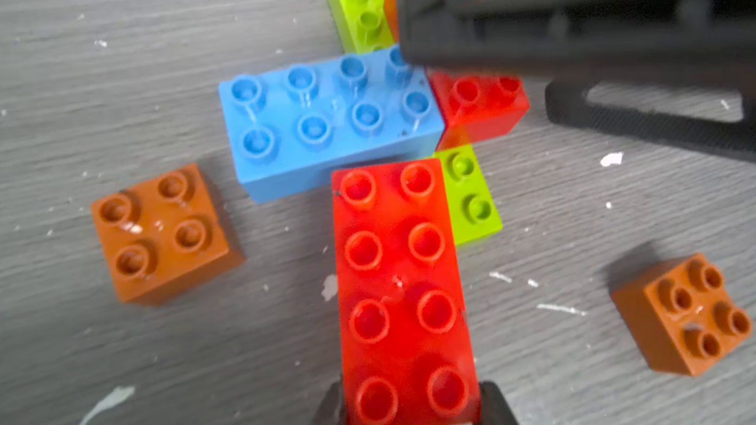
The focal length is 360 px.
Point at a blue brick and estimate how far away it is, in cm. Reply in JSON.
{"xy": [320, 117], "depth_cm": 10.1}
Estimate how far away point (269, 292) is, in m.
0.126
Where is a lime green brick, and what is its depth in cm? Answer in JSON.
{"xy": [470, 202], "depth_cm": 12.5}
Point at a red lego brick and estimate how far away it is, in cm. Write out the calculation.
Pixel: (409, 365)
Edges: (339, 307), (462, 292)
Apparent size = sqrt((462 - 339)^2 + (307 - 292)^2) = 124 px
True size: about 3.0 cm
Distance from the camera = focal length * true size / apparent size = 360 * 3.0 / 124 = 8.7 cm
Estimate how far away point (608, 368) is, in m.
0.140
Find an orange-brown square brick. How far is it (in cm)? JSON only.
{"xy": [167, 247], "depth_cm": 10.7}
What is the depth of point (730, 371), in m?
0.148
